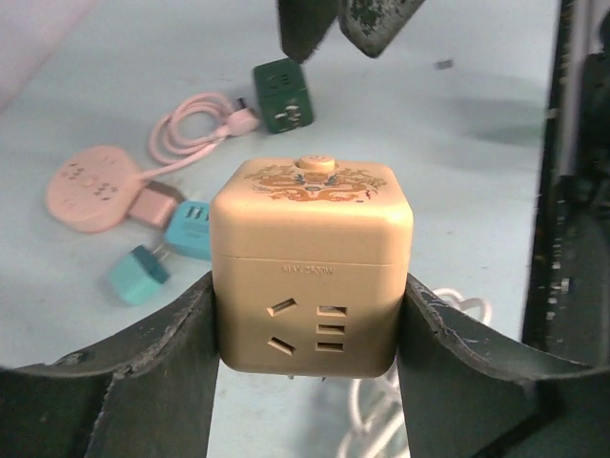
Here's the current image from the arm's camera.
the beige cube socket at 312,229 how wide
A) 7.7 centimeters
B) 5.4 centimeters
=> B)
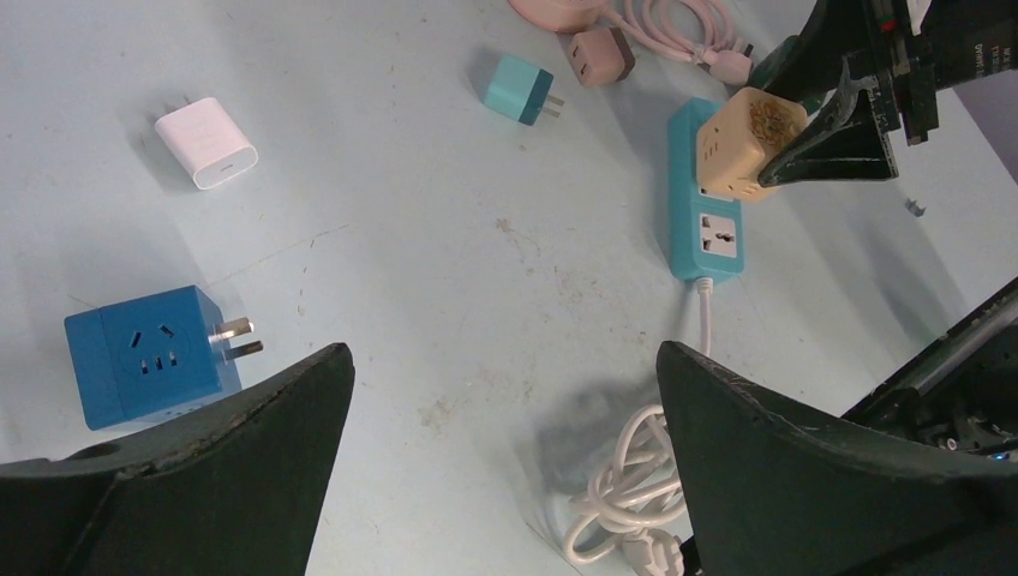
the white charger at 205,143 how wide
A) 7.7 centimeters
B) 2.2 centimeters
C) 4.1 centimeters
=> C)
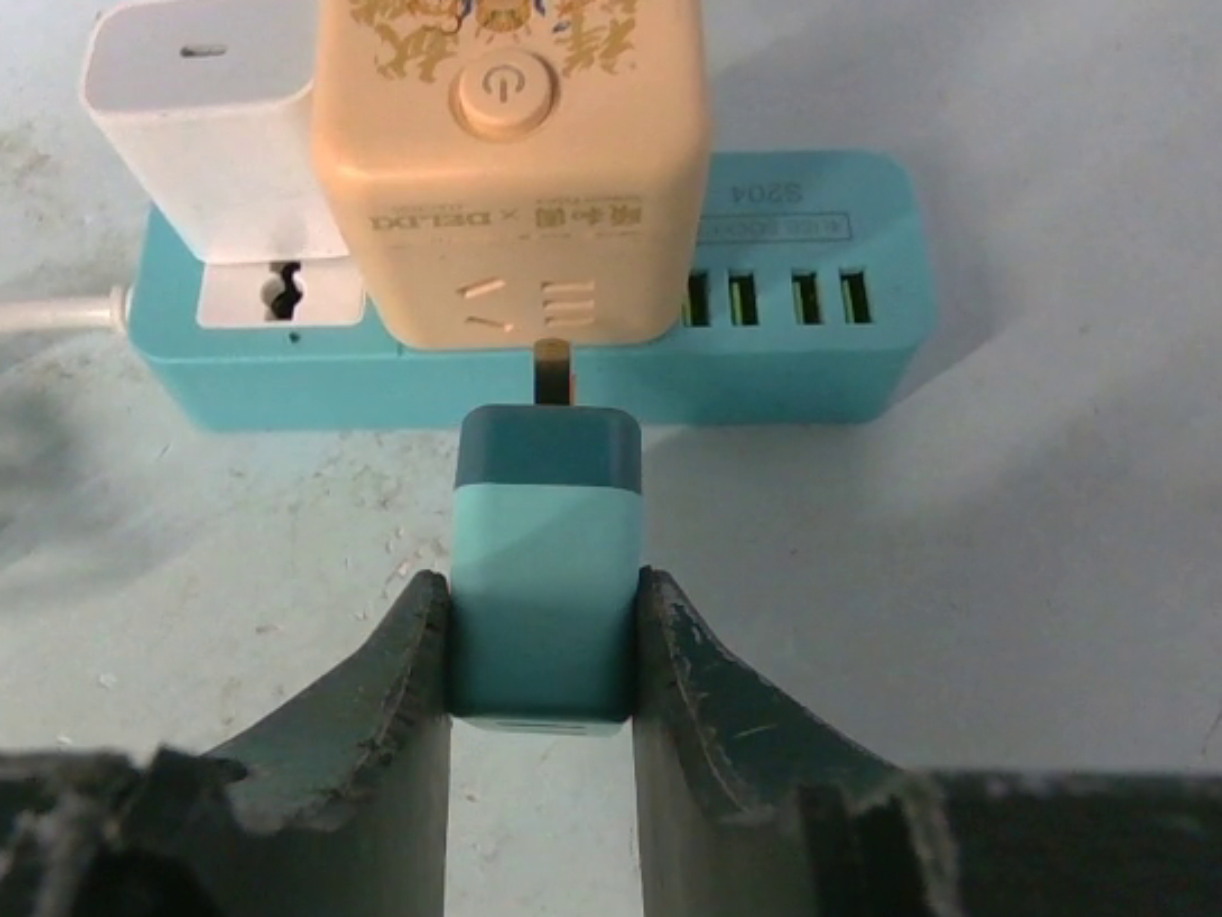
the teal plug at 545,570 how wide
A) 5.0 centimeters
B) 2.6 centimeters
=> B)
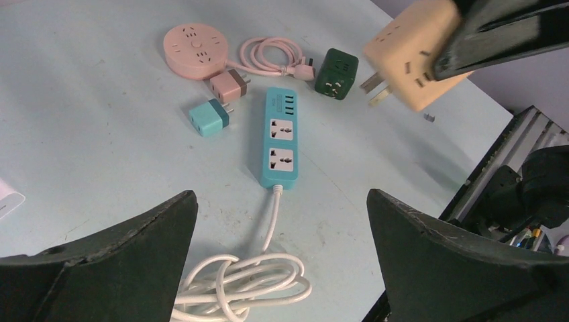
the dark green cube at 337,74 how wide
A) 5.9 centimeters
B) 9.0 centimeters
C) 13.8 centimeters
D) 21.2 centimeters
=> A)
